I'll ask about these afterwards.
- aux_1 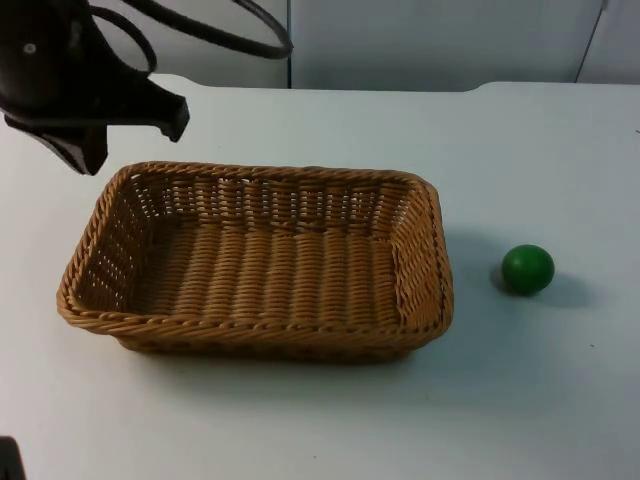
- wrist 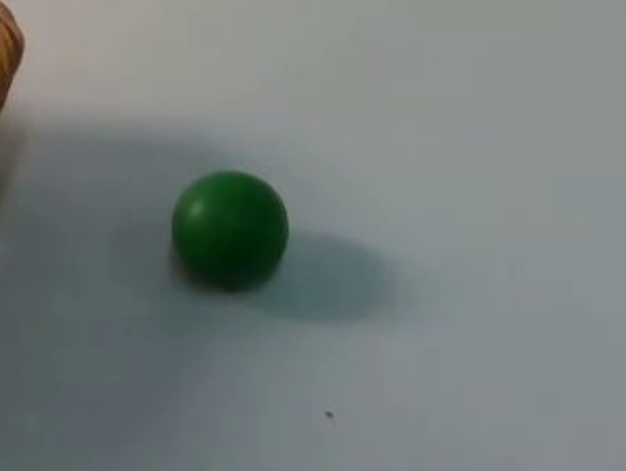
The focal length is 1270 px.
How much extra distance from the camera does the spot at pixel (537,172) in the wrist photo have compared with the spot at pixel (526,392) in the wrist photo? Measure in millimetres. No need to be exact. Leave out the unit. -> 77
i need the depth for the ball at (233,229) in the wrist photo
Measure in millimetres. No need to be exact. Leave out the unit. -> 468
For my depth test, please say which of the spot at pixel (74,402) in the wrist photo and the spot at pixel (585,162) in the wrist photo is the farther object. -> spot at pixel (585,162) in the wrist photo
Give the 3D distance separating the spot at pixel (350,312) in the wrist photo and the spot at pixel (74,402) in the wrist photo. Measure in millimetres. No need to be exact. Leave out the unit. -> 105
